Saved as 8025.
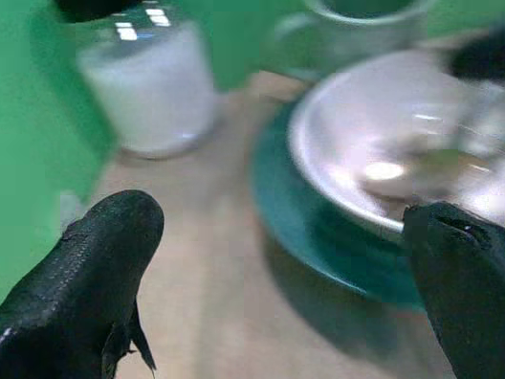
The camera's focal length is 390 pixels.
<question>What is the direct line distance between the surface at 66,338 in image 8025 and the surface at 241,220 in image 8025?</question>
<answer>They're about 0.205 m apart.</answer>
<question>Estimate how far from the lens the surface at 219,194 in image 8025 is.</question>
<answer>The camera is 0.290 m from the surface at 219,194 in image 8025.</answer>
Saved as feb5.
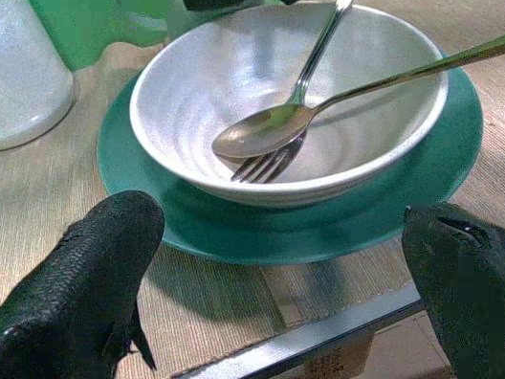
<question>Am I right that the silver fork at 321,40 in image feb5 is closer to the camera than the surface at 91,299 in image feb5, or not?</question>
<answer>No.</answer>
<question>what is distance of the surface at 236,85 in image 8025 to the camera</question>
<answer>Somewhere near 0.400 m.</answer>
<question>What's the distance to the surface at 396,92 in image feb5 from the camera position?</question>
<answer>It's about 0.196 m away.</answer>
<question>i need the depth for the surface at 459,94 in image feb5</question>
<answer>Depth: 0.216 m.</answer>
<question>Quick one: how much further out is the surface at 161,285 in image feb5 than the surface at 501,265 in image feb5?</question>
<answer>by 0.132 m</answer>
